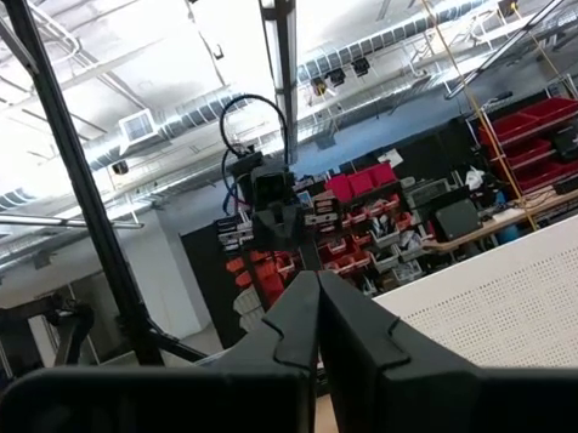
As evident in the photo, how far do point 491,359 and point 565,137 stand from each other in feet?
17.883

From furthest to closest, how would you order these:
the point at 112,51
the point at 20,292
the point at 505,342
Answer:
the point at 20,292 → the point at 112,51 → the point at 505,342

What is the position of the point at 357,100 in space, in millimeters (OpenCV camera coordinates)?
(819, -1398, 4743)

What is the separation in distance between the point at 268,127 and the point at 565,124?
3.549m

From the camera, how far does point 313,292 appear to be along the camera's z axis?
8.8cm

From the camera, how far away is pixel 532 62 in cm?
502.9

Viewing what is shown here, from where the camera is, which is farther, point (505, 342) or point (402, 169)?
point (402, 169)

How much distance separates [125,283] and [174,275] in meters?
4.327

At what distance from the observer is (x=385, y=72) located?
15.470 ft

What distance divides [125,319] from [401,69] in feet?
15.530

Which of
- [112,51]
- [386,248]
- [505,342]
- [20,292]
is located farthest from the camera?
[20,292]

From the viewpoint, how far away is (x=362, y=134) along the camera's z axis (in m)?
4.993

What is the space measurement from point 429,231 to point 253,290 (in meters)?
1.327

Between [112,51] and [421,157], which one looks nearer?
[112,51]

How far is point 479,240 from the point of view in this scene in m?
2.442

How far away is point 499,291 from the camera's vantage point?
1.219 ft

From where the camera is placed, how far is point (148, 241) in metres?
4.992

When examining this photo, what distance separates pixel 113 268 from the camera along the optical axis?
30.36 inches

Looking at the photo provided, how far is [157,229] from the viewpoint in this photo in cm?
501.9

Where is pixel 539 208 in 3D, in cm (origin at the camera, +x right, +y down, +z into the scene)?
(141.9, -4.8, 225.4)

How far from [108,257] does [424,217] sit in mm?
2108

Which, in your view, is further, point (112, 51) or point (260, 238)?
point (112, 51)

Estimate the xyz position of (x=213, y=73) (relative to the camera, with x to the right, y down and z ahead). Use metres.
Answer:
(-0.738, -1.389, 3.786)
